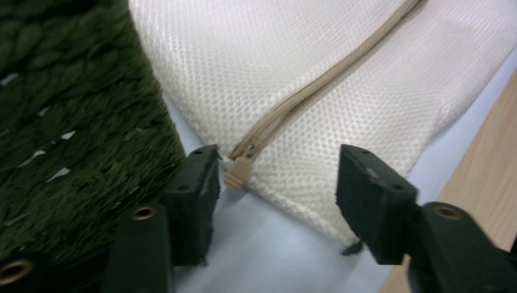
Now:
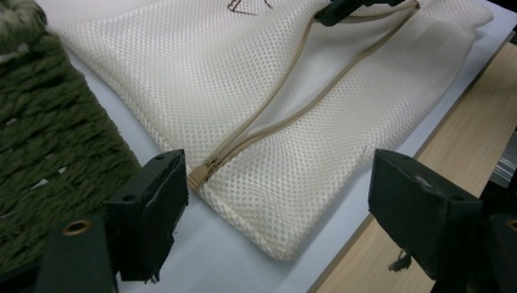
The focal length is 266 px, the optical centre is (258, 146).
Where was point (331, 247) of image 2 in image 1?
hidden
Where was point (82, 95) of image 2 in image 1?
[124, 35]
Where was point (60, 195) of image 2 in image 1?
[85, 187]
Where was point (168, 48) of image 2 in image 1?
out of view
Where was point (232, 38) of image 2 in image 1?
out of view
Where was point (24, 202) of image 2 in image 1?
[40, 201]
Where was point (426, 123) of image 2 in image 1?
[490, 85]
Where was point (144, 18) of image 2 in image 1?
out of view
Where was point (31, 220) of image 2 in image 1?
[49, 223]
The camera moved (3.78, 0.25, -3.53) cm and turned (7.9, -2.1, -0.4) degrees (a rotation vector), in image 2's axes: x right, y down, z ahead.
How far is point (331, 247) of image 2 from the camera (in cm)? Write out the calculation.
Match in image 1: hidden, so can't triangulate
Depth by eye ≈ 17.0 cm
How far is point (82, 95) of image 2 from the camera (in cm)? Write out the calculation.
Match in image 1: (124, 35)
Lens distortion: small
Corrected for the turn = (124, 35) rotated by (-7.9, 2.1, 0.4) degrees = (142, 77)
Disparity in x = 142 − 82 = 60 px
Pixels from centre = 142 − 258 = -116 px
Depth = (focal length × move right − pixels from centre × move ahead) / disparity = (266 × 3.78 − (-116) × (-3.53)) / 60 = (1005.48 − 409.48) / 60 = 596 / 60 = 9.9 cm
